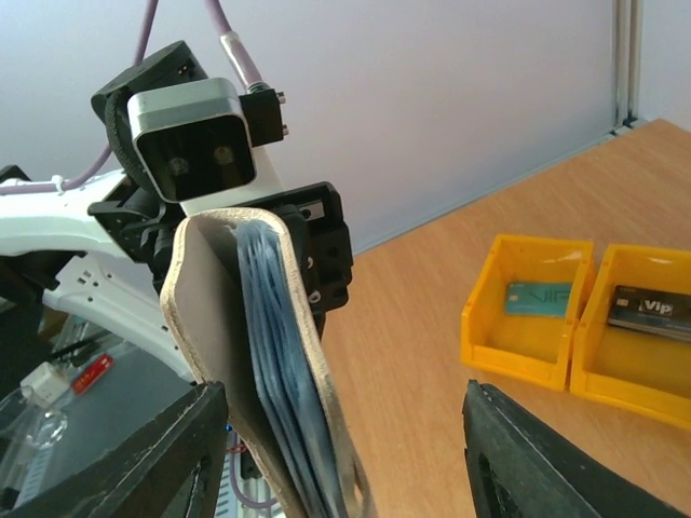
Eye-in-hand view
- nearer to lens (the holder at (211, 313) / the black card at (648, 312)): the holder
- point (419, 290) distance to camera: 67.5 cm
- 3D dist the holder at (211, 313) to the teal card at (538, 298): 55.2 cm
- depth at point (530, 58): 70.1 cm
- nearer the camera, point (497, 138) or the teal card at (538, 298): the teal card at (538, 298)
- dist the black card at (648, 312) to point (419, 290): 29.9 cm
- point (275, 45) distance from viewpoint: 61.8 cm
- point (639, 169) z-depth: 66.4 cm
